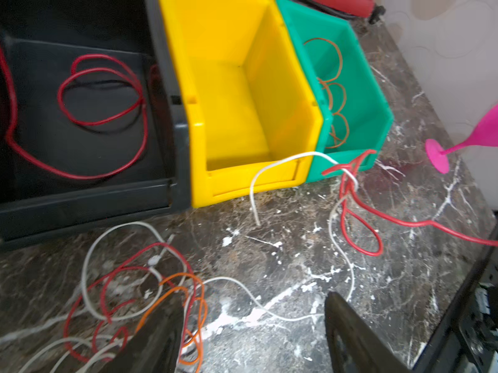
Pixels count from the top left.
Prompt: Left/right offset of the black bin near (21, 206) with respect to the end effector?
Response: 12.7 cm left

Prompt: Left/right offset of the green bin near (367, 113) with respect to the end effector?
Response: 14.2 cm right

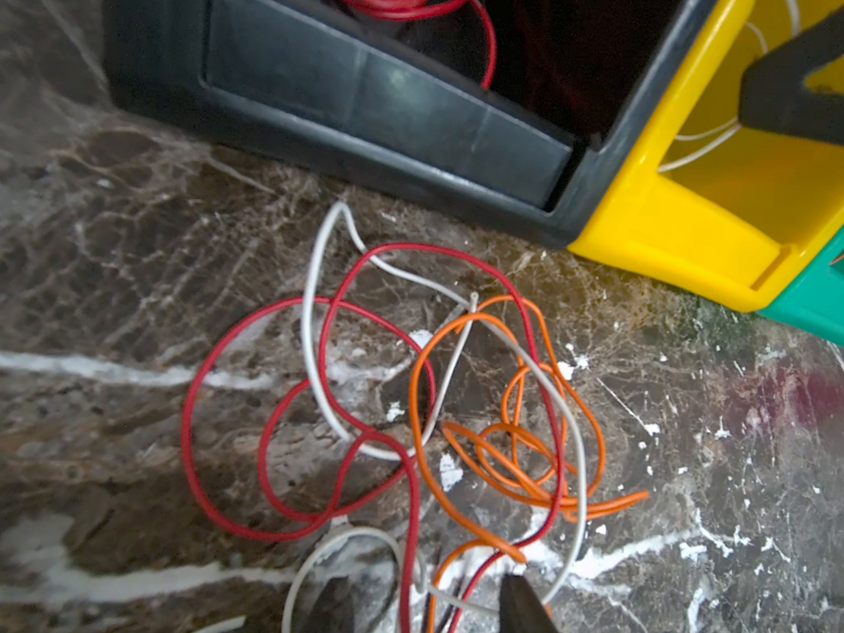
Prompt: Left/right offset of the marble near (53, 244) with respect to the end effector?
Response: 8.1 cm left

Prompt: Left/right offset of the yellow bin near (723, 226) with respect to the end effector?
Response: 10.8 cm right

